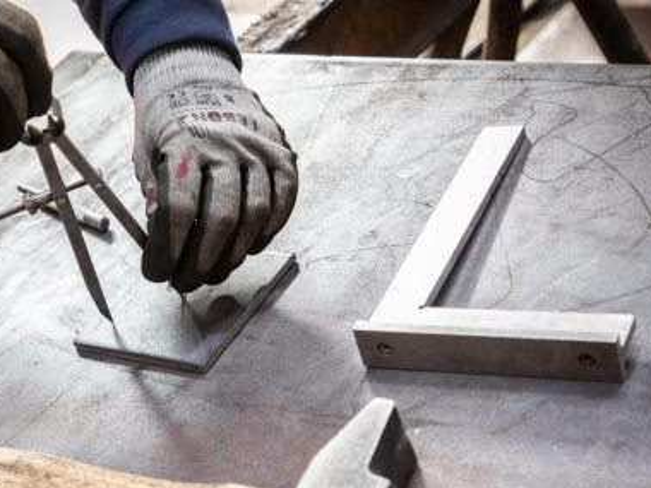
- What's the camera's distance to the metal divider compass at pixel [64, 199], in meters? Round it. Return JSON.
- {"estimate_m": 1.03}
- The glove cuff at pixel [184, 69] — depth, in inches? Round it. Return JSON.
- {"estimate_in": 43}
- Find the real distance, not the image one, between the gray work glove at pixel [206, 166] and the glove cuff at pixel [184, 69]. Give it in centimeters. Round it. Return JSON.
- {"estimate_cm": 12}
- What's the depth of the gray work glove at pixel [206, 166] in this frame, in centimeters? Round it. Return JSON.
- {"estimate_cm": 101}
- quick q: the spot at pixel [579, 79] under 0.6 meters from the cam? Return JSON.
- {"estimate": false}
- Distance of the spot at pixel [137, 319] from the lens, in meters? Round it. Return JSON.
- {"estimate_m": 1.05}
